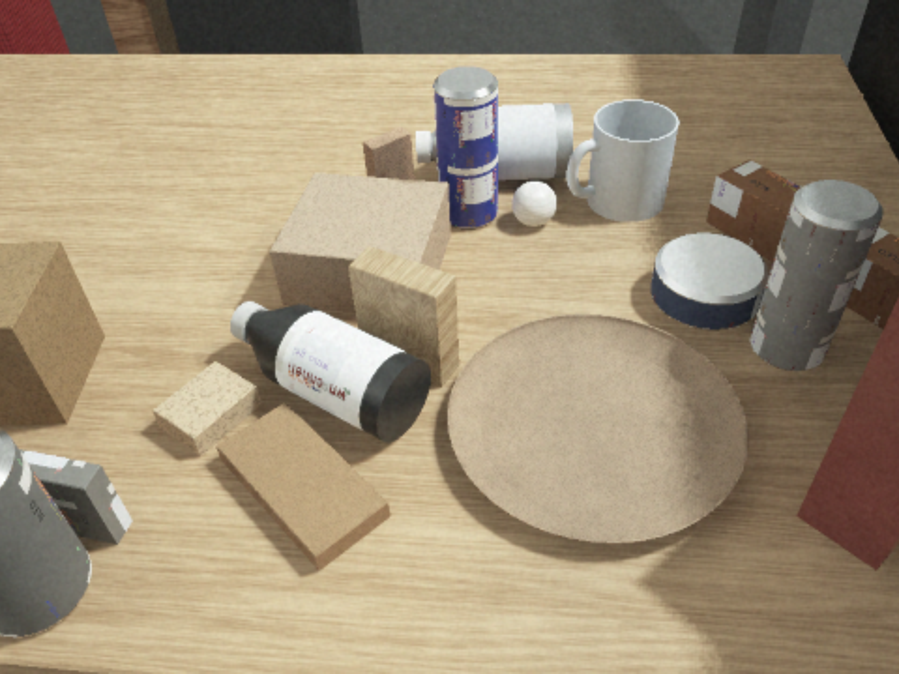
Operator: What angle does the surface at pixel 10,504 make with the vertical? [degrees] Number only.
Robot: 0
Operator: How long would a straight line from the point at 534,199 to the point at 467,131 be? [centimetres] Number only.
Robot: 8.8
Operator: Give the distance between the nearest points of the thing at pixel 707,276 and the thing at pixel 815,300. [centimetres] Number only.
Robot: 0.8
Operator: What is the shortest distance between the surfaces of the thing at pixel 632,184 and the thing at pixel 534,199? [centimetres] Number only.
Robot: 1.4
